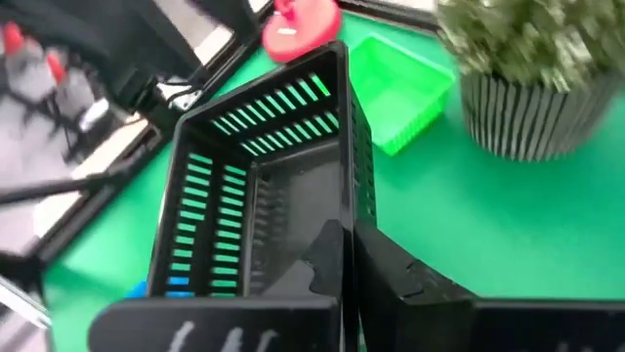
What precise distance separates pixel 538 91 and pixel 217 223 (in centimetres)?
25.2

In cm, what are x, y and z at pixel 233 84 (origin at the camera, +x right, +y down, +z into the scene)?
(-15.1, -17.8, 60.0)

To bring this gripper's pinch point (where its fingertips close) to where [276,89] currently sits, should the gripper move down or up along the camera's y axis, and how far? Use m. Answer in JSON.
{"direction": "up", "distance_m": 0.063}

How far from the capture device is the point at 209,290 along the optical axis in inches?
6.86

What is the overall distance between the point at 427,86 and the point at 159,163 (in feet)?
1.55

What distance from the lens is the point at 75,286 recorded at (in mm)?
518

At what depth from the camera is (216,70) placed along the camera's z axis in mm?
620

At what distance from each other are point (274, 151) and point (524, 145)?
0.843ft

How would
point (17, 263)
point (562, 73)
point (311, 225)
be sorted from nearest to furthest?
point (311, 225) → point (562, 73) → point (17, 263)

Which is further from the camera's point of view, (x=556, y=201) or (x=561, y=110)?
(x=556, y=201)

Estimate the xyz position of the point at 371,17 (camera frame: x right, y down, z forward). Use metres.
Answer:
(0.096, -0.270, 0.531)

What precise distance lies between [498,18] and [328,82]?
136 millimetres

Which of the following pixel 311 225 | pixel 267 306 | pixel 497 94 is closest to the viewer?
pixel 267 306

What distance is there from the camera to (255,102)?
0.17m

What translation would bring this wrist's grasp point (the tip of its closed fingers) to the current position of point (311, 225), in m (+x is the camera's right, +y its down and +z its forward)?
(-0.012, 0.007, 0.066)

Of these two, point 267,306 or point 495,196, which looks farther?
point 495,196

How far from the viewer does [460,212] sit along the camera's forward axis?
1.096ft

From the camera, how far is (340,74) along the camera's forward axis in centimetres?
13.2

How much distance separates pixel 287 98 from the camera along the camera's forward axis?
0.16 metres

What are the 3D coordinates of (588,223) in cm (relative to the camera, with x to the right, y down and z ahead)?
(24.8, 4.0, 28.6)

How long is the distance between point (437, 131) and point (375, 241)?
33.7 centimetres

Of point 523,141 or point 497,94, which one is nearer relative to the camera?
point 497,94

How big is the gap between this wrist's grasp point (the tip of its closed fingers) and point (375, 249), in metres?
0.03

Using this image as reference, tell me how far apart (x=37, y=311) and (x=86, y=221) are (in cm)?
15.5

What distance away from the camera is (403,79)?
428mm

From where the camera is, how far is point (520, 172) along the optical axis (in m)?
0.33

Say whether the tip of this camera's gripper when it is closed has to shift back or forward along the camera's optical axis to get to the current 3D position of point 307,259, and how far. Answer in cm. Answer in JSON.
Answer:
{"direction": "back", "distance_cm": 3.4}
